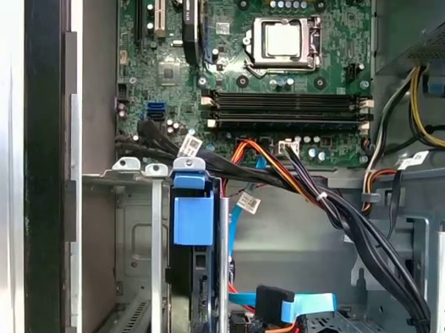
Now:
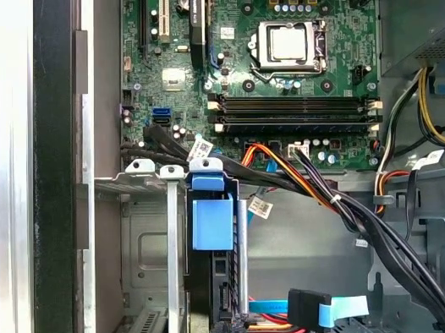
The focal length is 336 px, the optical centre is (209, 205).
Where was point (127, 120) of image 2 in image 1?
[122, 114]
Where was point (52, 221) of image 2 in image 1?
[41, 215]
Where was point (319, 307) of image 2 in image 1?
[282, 303]
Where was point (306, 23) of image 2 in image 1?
[301, 19]
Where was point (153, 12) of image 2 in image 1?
[149, 6]
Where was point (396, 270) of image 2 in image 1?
[374, 267]
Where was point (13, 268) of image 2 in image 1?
[12, 254]
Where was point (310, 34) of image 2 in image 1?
[305, 30]
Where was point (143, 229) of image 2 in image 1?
[137, 220]
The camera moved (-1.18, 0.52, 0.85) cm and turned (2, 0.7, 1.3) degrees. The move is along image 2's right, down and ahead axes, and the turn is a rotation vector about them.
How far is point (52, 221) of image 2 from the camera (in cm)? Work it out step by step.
Same point in image 1: (41, 215)
Lens distortion: small
With the camera's turn undone = (41, 215) rotated by (-2, -0.7, -1.3) degrees = (36, 231)
Disparity in x = 36 − 52 = -16 px
Pixels from centre = 36 − 209 = -173 px
Depth = (focal length × move right − pixels from centre × move ahead) / disparity = (336 × (-1.18) − (-173) × 0.85) / (-16) = (-396.48 − (-147.05)) / (-16) = -249.43 / (-16) = 15.6 cm
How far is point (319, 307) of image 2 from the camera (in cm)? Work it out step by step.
Same point in image 1: (282, 303)
Lens distortion: small
With the camera's turn undone = (282, 303) rotated by (-2, -0.7, -1.3) degrees = (281, 314)
Disparity in x = 281 − 319 = -38 px
Pixels from centre = 281 − 209 = 72 px
Depth = (focal length × move right − pixels from centre × move ahead) / disparity = (336 × (-1.18) − 72 × 0.85) / (-38) = (-396.48 − 61.2) / (-38) = -457.68 / (-38) = 12.0 cm
